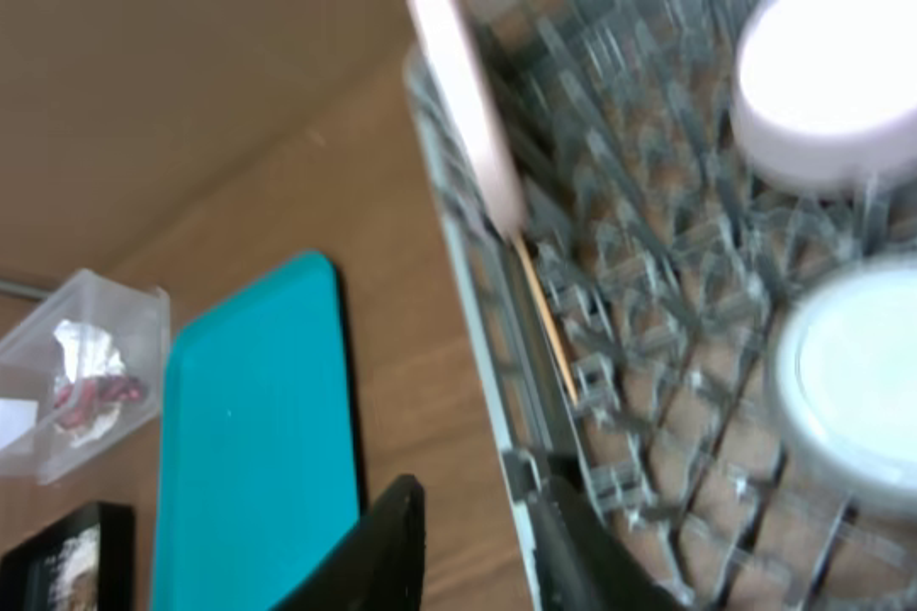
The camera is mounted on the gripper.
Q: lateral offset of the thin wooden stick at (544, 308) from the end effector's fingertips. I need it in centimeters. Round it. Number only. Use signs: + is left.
-5
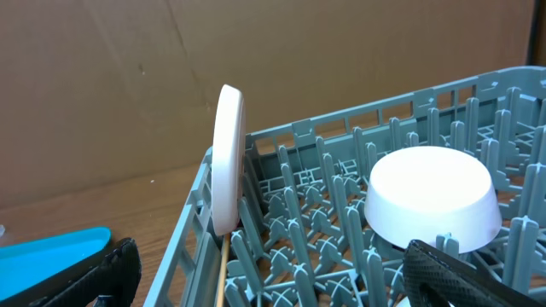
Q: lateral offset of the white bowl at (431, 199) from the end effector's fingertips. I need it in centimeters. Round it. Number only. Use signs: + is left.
-13
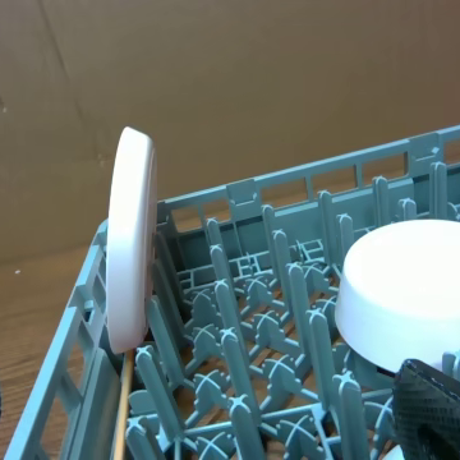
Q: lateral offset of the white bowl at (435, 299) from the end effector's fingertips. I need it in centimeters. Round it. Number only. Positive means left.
-13
